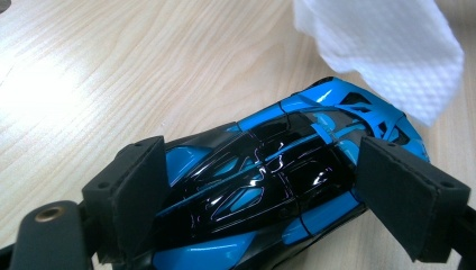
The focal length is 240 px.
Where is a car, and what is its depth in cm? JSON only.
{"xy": [262, 196], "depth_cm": 9.2}
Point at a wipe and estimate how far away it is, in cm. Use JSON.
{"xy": [412, 75], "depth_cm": 12.0}
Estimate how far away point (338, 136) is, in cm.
10.6
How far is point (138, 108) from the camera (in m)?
0.157
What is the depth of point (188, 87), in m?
0.168
